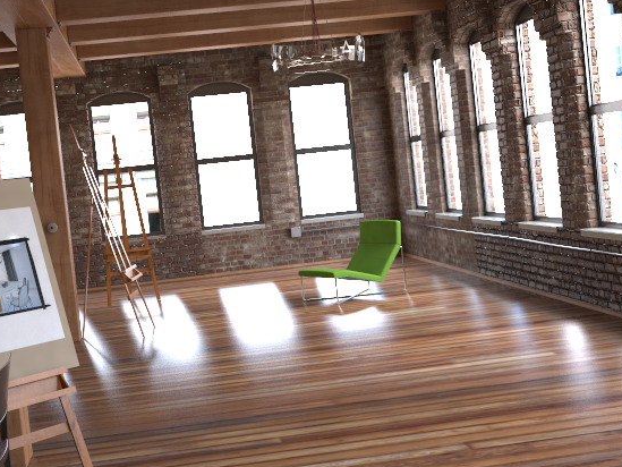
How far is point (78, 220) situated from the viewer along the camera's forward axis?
567 inches

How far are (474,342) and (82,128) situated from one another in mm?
8350

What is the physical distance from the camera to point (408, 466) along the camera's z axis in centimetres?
487

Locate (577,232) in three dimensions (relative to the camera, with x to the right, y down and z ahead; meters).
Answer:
(2.33, -0.01, 8.94)

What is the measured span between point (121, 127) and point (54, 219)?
5.19m

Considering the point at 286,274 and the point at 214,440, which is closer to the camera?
the point at 214,440

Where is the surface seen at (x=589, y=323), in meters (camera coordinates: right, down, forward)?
(2.21, 0.71, 8.13)

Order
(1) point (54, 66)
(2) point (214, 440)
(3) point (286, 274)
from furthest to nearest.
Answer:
(3) point (286, 274)
(1) point (54, 66)
(2) point (214, 440)

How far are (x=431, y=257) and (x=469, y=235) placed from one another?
1.79 meters

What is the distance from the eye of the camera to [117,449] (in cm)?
565

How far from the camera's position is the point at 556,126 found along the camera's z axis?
9096 mm

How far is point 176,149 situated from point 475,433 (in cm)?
996

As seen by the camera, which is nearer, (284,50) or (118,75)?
(284,50)

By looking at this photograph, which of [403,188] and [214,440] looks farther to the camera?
[403,188]

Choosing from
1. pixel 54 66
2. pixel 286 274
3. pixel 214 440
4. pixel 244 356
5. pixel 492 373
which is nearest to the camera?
pixel 214 440

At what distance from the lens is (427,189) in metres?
13.5

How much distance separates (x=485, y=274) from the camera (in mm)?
11518

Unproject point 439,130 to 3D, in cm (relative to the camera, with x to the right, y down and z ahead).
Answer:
(166, -134, 1314)

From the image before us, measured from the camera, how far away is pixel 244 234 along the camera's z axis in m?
14.8

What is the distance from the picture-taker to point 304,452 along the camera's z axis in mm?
5253

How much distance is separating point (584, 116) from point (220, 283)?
630cm

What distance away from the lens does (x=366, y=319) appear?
944cm

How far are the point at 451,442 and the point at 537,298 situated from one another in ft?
15.5
